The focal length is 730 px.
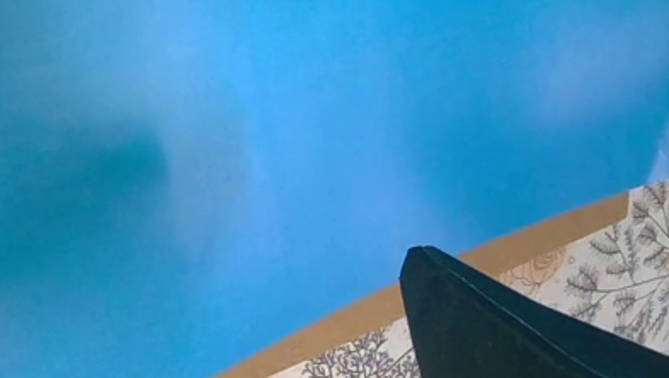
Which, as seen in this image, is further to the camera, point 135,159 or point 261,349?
point 261,349

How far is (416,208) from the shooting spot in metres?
0.23

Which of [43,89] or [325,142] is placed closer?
[43,89]

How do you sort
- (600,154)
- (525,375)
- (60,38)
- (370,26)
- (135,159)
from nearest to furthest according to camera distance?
(525,375) < (60,38) < (135,159) < (370,26) < (600,154)

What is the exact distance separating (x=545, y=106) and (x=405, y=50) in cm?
6.4

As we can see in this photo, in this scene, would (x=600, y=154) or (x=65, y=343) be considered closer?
(x=65, y=343)

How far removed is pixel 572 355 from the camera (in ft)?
0.31

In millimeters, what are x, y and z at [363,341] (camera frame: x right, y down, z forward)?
(8, 48, 238)

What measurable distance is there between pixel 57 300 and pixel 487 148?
0.14 m

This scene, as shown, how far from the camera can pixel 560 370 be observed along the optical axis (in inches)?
3.58

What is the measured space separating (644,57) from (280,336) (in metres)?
0.16

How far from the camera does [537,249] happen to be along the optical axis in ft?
0.94

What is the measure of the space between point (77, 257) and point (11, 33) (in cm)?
5.3

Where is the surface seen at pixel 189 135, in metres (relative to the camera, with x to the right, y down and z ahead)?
(-0.035, -0.013, 0.172)

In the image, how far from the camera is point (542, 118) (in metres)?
0.25

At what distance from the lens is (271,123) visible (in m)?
0.19

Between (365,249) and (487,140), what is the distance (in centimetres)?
5.4

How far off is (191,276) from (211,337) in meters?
0.02

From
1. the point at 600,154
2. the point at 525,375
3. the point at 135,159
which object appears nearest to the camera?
the point at 525,375

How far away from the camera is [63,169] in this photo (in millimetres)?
152

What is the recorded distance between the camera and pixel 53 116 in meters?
0.15

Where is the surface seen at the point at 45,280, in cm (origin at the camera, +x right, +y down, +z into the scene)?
(-6.4, 2.0, 15.5)

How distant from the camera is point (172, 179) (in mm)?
172
